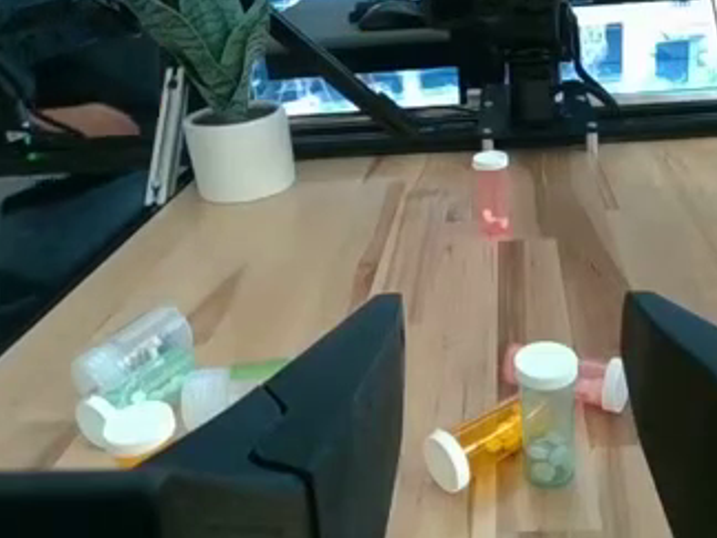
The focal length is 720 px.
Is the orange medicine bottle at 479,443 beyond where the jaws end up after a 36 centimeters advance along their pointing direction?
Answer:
no
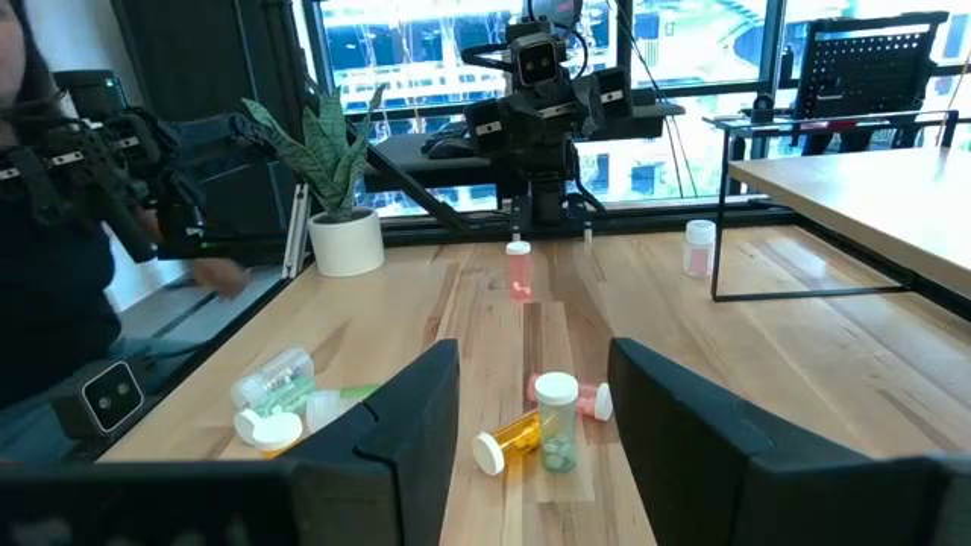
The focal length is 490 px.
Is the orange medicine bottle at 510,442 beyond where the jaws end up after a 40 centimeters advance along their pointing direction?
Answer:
no
